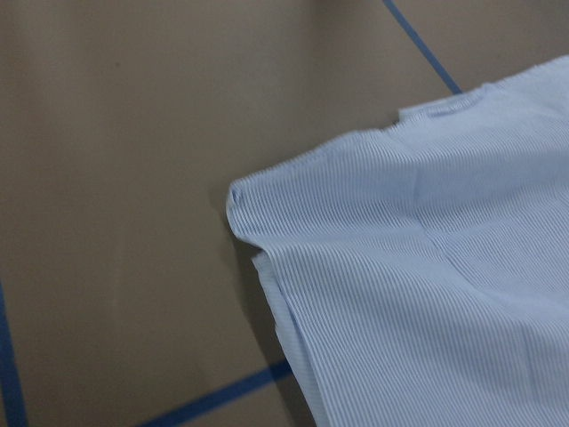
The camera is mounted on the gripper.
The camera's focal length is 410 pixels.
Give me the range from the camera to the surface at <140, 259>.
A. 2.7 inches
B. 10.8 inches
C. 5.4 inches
B
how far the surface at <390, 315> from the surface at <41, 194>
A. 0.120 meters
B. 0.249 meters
B
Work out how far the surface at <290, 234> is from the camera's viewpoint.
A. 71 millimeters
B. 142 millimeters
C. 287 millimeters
C
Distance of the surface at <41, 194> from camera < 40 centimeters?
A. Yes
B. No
A
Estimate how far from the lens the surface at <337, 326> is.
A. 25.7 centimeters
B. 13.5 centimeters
A
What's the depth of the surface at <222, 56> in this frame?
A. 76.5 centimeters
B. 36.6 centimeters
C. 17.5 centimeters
B
